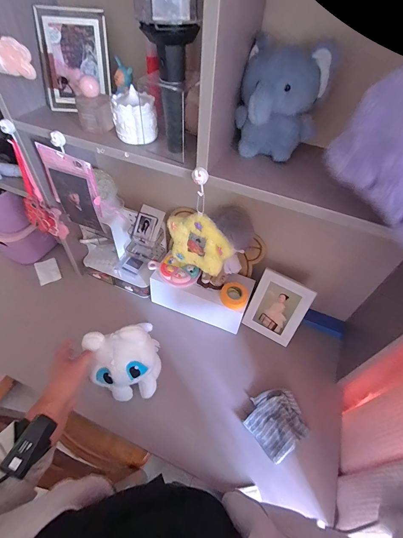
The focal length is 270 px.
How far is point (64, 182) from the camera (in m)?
0.60
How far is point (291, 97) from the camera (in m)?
0.39
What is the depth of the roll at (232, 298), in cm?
74.0
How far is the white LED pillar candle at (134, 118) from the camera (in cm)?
48.0
